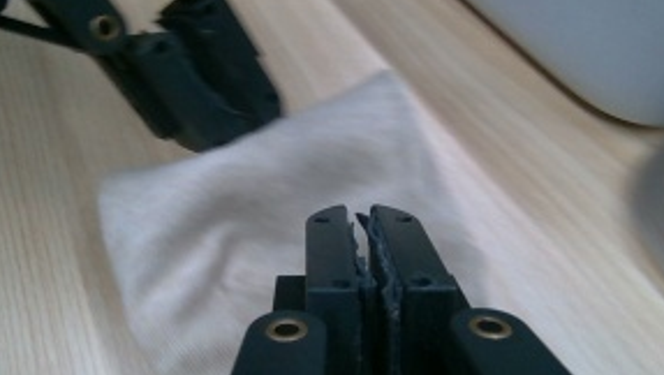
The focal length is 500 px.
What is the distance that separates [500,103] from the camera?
0.181m

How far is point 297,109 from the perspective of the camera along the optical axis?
0.591ft

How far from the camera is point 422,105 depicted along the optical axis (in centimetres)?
18.1

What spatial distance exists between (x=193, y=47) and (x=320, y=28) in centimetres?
9.0

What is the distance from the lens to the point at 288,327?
0.202 feet

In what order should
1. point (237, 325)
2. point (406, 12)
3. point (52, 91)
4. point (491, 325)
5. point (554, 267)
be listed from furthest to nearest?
point (406, 12)
point (52, 91)
point (554, 267)
point (237, 325)
point (491, 325)

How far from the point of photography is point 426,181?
0.160m

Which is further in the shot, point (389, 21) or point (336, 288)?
point (389, 21)

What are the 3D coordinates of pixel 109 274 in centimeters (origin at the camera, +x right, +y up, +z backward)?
(-6.5, -2.5, -14.3)

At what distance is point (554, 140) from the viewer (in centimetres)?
17.1

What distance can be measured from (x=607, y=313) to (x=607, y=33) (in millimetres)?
82

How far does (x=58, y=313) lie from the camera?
0.137m

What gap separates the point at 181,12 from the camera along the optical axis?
123 mm

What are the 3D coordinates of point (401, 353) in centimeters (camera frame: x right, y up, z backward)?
(0.9, -2.2, -6.7)

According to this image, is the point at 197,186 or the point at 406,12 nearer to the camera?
the point at 197,186

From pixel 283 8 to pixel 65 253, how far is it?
0.129 m

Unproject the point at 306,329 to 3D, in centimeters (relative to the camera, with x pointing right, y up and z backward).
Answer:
(-0.3, -1.7, -6.1)

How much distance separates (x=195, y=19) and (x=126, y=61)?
2.0 cm

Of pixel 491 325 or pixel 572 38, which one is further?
pixel 572 38

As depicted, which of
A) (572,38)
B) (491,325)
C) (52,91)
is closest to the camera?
(491,325)

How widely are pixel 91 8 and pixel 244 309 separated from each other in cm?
7.1

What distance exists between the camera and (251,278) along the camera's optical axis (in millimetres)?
116

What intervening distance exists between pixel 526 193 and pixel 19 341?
15.4 centimetres
